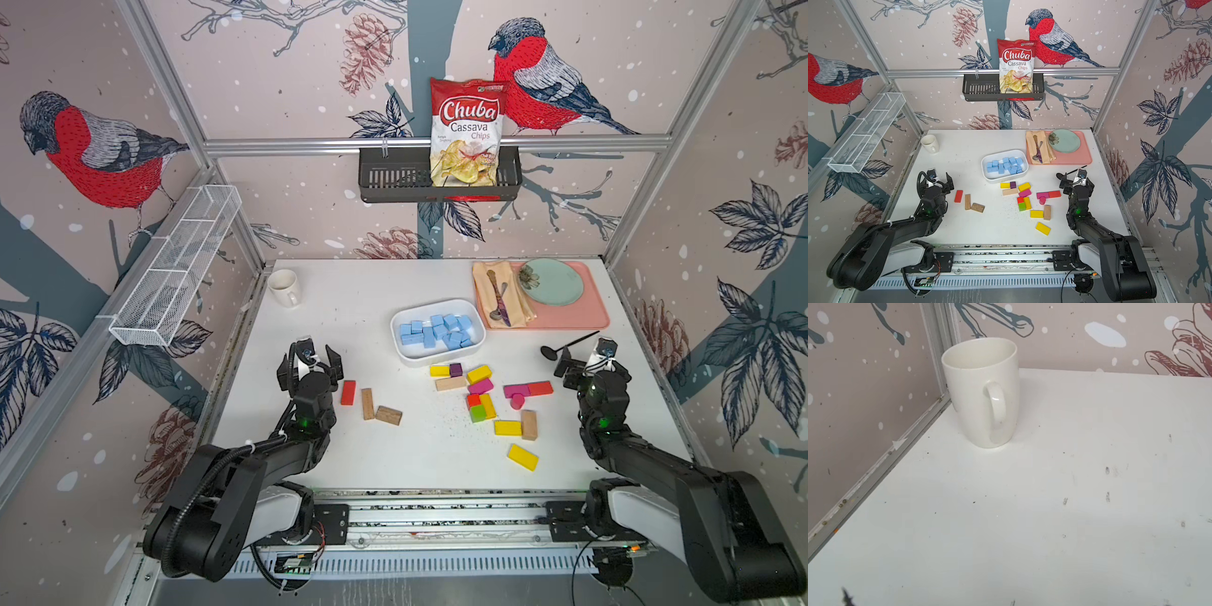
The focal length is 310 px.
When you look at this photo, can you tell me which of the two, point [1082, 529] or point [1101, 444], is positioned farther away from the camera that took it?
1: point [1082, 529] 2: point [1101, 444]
2
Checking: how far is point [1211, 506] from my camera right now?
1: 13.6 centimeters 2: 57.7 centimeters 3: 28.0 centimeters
3
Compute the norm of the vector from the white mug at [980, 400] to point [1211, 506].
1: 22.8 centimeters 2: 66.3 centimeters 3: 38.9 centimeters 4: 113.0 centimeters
1
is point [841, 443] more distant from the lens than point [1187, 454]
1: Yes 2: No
1
